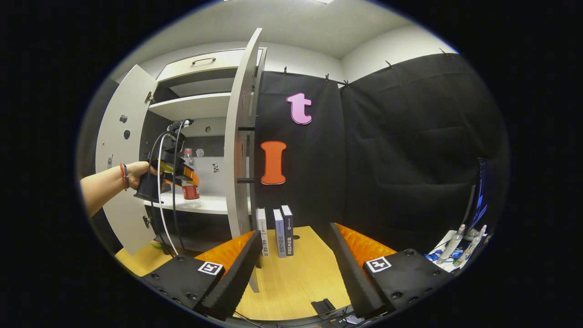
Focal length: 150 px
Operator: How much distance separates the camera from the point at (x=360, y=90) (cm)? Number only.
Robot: 87.7
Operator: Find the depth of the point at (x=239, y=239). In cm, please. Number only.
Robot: 11.9
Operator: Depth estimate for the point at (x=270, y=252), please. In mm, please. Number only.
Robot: 601
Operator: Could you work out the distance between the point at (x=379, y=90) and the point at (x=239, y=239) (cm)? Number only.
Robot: 109.7
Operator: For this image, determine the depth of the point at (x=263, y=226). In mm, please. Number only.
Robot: 529
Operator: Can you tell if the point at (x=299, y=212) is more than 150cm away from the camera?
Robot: No.
